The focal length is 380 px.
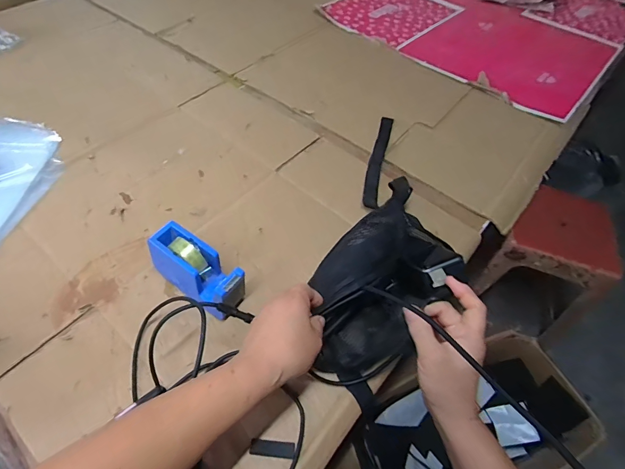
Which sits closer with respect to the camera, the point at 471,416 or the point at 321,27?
the point at 471,416

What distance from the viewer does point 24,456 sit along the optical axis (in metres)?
0.364

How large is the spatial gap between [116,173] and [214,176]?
16.5 cm

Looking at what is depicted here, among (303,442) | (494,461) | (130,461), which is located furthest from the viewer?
(303,442)

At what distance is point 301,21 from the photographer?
1009 millimetres

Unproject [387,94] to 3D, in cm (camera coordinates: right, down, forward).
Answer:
(16.0, -30.8, 84.8)

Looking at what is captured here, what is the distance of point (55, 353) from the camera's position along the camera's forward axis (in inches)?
16.80

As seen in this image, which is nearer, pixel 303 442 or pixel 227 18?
pixel 303 442

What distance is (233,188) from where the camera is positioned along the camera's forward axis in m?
0.626

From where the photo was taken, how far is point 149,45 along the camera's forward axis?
34.08 inches

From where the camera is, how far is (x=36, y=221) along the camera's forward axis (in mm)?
541

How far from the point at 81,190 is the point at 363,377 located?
0.519 metres

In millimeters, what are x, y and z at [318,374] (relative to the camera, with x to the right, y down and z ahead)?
(5, 169, 459)

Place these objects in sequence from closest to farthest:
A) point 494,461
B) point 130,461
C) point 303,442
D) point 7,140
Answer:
point 130,461 → point 494,461 → point 303,442 → point 7,140

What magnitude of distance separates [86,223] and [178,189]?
15.0 centimetres

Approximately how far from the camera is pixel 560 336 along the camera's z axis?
1.352 meters

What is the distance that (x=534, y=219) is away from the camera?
44.18 inches

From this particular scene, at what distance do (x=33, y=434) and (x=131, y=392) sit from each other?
0.104 meters

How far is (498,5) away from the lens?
120.7 centimetres

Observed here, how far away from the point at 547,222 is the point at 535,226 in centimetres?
3.0

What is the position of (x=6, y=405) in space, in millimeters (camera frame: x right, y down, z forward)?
(-342, 192, 385)

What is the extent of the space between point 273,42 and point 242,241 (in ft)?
1.973
